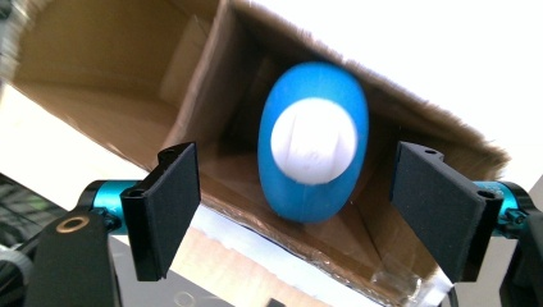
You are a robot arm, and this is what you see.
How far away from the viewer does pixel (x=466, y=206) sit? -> 6.8 centimeters
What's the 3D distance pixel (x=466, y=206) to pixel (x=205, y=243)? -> 32.2 centimeters
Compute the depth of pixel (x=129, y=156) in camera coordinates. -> 14.8 centimeters
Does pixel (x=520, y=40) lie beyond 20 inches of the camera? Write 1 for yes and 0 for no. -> 0
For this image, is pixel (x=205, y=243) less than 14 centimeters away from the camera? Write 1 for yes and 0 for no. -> 0
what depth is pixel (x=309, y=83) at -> 12.7 centimeters
